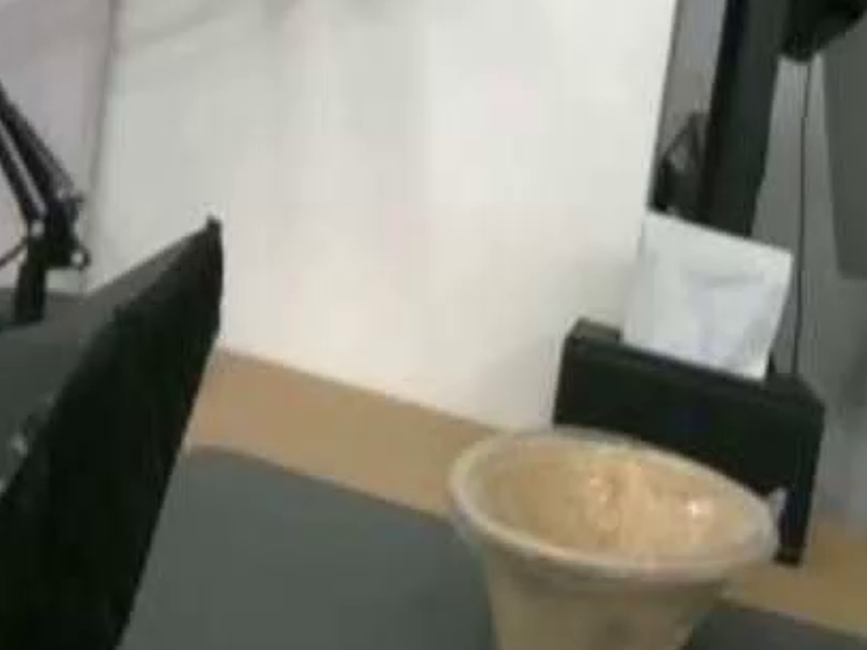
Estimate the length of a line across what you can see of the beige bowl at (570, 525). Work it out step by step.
Real size ≈ 13.1 cm
Endpoints: (483, 442), (687, 636)
Size in the image = √((687 - 483)² + (636 - 442)²) = 282 px
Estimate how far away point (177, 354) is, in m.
0.118
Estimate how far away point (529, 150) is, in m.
0.943
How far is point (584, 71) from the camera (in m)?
0.935
